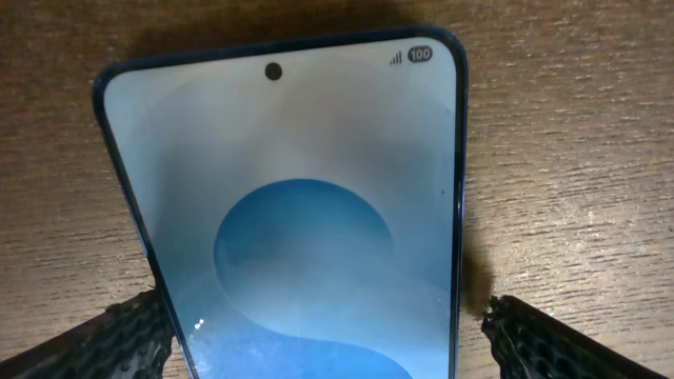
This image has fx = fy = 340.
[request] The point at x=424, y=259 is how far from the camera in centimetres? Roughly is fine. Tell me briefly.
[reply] About 8 cm from the camera.
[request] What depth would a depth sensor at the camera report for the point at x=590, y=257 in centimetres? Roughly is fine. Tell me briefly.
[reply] Depth: 10 cm.
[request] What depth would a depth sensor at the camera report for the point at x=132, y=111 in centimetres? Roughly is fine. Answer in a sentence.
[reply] I'd say 7 cm.
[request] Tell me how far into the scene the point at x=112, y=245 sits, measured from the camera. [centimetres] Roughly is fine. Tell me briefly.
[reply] 9 cm, roughly.
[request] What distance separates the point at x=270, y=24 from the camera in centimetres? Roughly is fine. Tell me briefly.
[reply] Around 7 cm.
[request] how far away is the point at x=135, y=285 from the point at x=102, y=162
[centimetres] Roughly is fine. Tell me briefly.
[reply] Approximately 4 cm.
